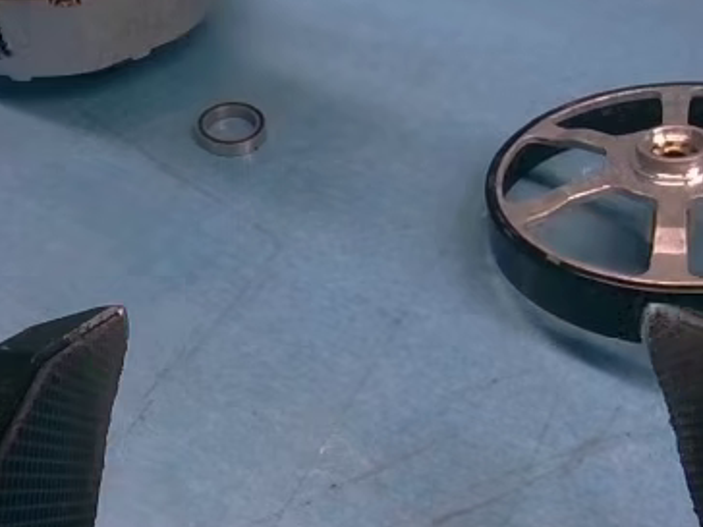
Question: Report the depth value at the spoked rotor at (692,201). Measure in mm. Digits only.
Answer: 173

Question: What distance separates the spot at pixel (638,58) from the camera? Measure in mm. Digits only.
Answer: 249

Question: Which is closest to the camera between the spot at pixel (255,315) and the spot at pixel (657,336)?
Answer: spot at pixel (657,336)

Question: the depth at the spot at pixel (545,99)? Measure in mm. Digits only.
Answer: 235

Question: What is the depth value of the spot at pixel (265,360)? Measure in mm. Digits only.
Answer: 172

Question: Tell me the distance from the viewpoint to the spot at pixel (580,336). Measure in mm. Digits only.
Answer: 179

